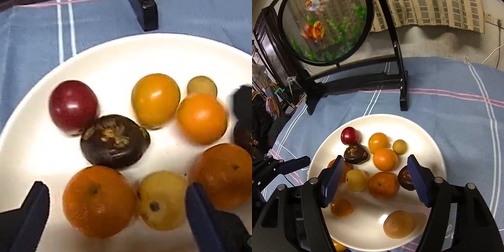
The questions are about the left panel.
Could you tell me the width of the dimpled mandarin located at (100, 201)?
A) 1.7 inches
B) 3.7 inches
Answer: A)
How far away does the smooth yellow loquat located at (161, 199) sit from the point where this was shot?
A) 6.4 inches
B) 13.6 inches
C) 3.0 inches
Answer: A)
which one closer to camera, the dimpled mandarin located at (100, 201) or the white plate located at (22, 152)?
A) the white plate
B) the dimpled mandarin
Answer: B)
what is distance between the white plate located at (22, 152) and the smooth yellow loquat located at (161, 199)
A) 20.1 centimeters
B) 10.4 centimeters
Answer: B)
